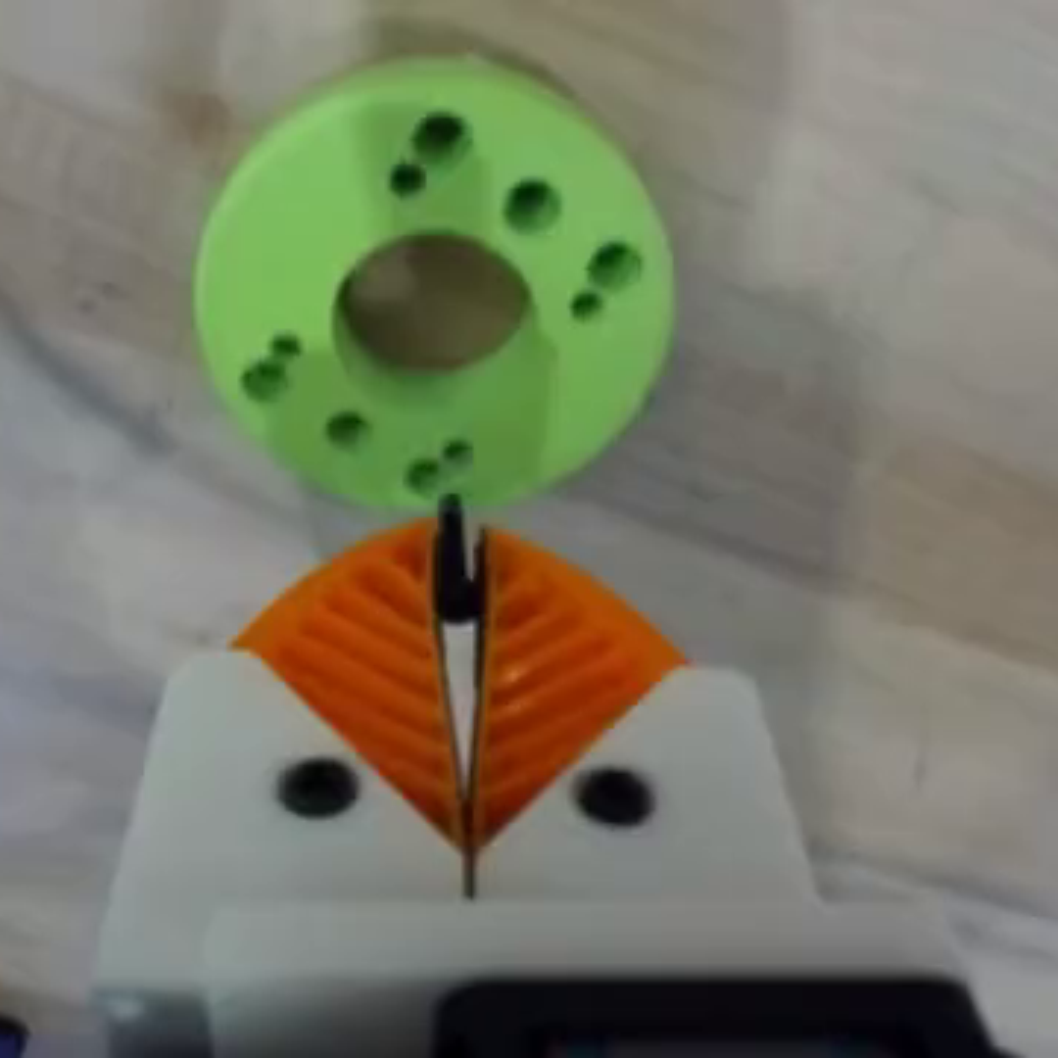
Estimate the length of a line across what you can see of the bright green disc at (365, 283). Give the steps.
Actual size: about 8.6 cm
Opposite edges: (198, 283), (671, 283)
Size in pixels = 671 - 198 = 473 px
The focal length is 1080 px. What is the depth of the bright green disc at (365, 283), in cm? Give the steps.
Depth = focal length * actual size / size in pixels = 1080 * 8.6 / 473 = 19.6 cm
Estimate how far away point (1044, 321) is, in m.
0.223
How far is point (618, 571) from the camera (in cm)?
26.1
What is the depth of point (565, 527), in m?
0.253
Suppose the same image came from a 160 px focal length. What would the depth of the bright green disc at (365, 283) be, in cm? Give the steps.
Depth = focal length * actual size / size in pixels = 160 * 8.6 / 473 = 2.9 cm
